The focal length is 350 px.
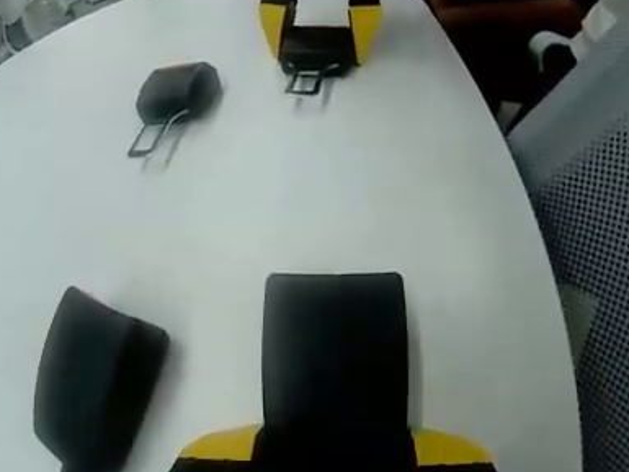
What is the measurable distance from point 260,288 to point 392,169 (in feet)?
0.311

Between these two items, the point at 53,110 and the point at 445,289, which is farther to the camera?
the point at 53,110

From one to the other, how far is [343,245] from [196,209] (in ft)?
0.260

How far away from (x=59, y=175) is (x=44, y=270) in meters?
0.080

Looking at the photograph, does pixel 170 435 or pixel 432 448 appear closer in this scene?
pixel 432 448

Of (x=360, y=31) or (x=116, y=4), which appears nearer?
(x=360, y=31)

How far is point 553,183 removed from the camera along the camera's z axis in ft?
0.580

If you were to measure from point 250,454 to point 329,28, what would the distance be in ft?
0.900

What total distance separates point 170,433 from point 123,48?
0.377m

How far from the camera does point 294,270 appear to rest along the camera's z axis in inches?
6.08

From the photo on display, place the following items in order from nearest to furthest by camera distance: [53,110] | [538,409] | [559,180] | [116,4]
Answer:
1. [538,409]
2. [559,180]
3. [53,110]
4. [116,4]

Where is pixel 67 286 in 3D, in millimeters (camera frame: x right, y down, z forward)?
(-137, 25, 156)

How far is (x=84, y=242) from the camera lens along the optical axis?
0.170 m

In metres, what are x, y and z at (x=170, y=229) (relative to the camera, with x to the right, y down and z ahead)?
(-0.075, -0.004, 0.170)

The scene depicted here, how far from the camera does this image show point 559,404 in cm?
11.3

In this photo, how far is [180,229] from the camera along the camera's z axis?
0.169 m

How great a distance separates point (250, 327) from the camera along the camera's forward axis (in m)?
0.141

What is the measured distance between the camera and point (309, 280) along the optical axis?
111 mm

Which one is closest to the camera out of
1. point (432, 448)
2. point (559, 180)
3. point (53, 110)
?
point (432, 448)

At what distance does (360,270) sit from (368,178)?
53 millimetres

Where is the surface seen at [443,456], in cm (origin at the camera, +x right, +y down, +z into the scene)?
(3.5, 6.1, 7.7)

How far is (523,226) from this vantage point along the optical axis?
16.1 cm

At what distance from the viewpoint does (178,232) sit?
16.8 centimetres
